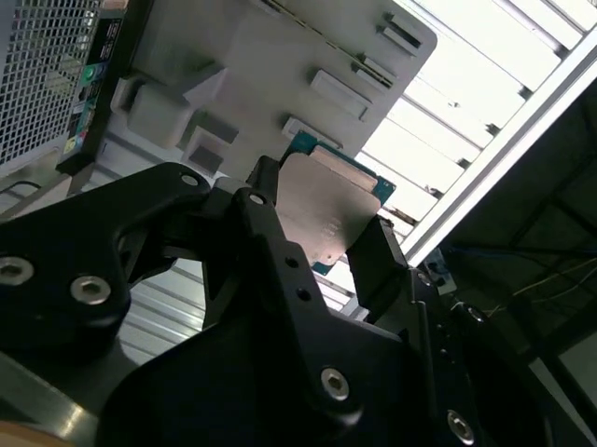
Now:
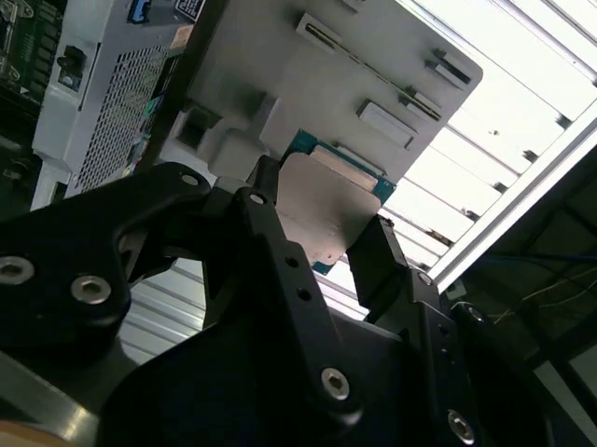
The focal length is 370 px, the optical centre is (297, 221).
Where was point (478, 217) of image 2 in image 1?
[442, 194]
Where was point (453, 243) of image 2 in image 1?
[418, 222]
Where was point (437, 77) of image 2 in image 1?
[390, 44]
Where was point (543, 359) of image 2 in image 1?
[534, 356]
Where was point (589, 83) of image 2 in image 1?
[550, 52]
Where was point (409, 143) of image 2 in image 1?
[364, 114]
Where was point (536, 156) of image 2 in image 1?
[498, 130]
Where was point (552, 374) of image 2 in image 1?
[544, 371]
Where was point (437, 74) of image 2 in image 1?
[390, 41]
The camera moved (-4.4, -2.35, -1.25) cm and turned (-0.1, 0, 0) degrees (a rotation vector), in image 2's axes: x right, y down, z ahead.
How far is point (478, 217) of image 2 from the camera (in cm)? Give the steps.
Same point in image 1: (442, 194)
Lens distortion: small
With the camera's turn undone = (442, 194) rotated by (0.1, 0, 0) degrees = (442, 193)
Disparity in x = 442 − 478 = -36 px
Pixels from centre = 442 − 297 = 145 px
Depth = (focal length × move right − pixels from centre × move ahead) / disparity = (370 × (-4.4) − 145 × (-1.25)) / (-36) = (-1628 − (-181.25)) / (-36) = -1446.75 / (-36) = 40.2 cm
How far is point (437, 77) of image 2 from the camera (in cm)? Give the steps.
Same point in image 1: (390, 44)
Lens distortion: small
With the camera's turn undone = (390, 44) rotated by (0.1, 0, 0) degrees = (390, 43)
Disparity in x = 390 − 437 = -47 px
Pixels from centre = 390 − 297 = 93 px
Depth = (focal length × move right − pixels from centre × move ahead) / disparity = (370 × (-4.4) − 93 × (-1.25)) / (-47) = (-1628 − (-116.25)) / (-47) = -1511.75 / (-47) = 32.2 cm
